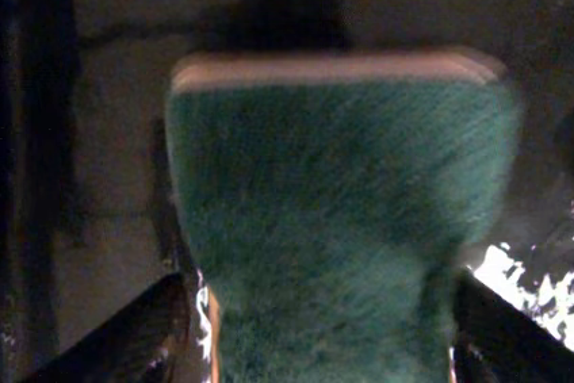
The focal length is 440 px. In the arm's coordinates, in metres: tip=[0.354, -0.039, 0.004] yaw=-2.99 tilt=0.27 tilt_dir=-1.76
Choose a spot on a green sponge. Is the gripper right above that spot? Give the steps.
Green sponge: at (347, 194)
Where the gripper would land: (317, 295)
Offset right in the image ≈ 0.006 m
Offset up in the image ≈ 0.024 m
Image right, in the arm's axes = (cos(yaw), sin(yaw)) = (cos(-2.99), sin(-2.99)) = (-0.989, -0.151)
Image up, in the arm's axes = (-sin(yaw), cos(yaw)) = (0.151, -0.989)
Move = offset right × image right + offset up × image up = 0.006 × (-0.989, -0.151) + 0.024 × (0.151, -0.989) = (-0.002, -0.025) m
Goal = tip + move = (0.354, -0.039) + (-0.002, -0.025) = (0.352, -0.064) m
Length of the move = √((-0.002)² + (-0.025)²) = 0.025 m
Lined up (within 0.02 m)? 0.025 ≥ 0.02, so no
